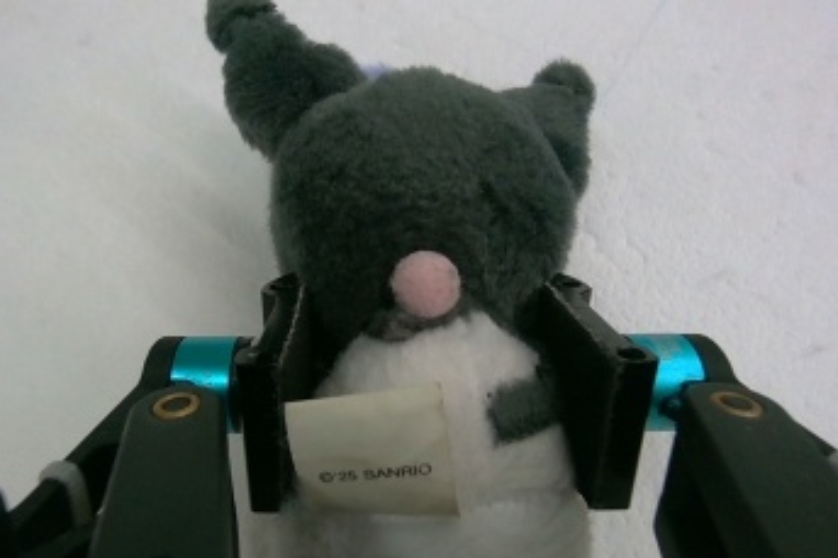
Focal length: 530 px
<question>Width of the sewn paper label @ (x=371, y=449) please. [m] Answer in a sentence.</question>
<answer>Edge to edge, the sewn paper label @ (x=371, y=449) spans 0.020 metres.</answer>
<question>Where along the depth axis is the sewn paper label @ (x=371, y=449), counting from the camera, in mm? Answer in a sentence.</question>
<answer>In this image, the depth of the sewn paper label @ (x=371, y=449) is roughly 68 millimetres.</answer>
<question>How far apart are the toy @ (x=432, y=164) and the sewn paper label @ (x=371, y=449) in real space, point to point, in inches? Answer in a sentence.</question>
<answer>Measured point to point, the toy @ (x=432, y=164) and the sewn paper label @ (x=371, y=449) are 1.6 inches apart.</answer>
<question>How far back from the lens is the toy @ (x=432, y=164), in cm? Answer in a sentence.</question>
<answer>The distance between the lens and the toy @ (x=432, y=164) is 7.8 centimetres.</answer>
